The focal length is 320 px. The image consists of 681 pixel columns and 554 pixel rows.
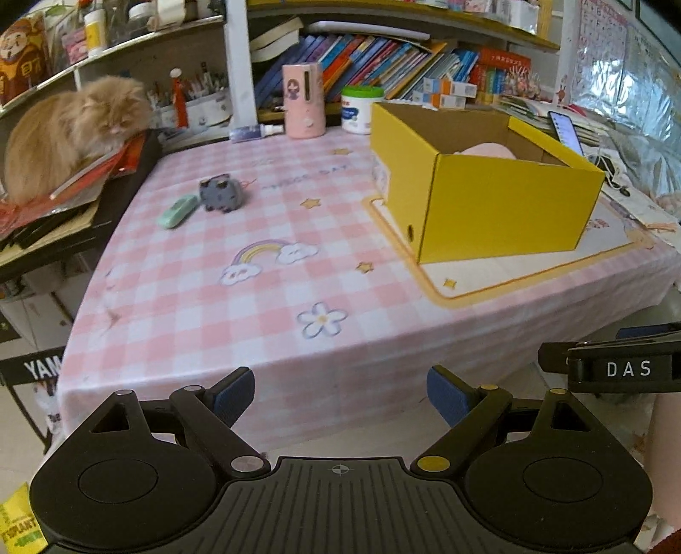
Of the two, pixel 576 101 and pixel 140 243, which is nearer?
pixel 140 243

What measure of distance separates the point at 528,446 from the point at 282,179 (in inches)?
18.71

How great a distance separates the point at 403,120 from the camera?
15.84 inches

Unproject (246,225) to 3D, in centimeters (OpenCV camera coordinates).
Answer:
(-11.8, -8.5, 37.2)

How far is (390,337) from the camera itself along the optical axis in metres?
0.257

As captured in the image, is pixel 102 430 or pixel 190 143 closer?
pixel 102 430

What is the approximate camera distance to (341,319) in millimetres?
268

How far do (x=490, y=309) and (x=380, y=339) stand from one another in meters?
0.111

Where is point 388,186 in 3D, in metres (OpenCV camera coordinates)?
(0.058, -0.134, 0.379)

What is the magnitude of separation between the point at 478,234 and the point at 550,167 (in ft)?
0.349

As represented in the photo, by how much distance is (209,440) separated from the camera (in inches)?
2.63

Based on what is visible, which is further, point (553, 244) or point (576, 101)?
point (576, 101)

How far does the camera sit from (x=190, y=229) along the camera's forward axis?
37.3cm

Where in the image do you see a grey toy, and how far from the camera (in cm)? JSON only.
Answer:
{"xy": [222, 194], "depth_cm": 37.8}

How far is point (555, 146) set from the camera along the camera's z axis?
33.2 centimetres

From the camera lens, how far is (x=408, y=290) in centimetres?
29.2

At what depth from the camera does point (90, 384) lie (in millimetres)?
211

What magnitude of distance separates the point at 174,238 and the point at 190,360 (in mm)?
196
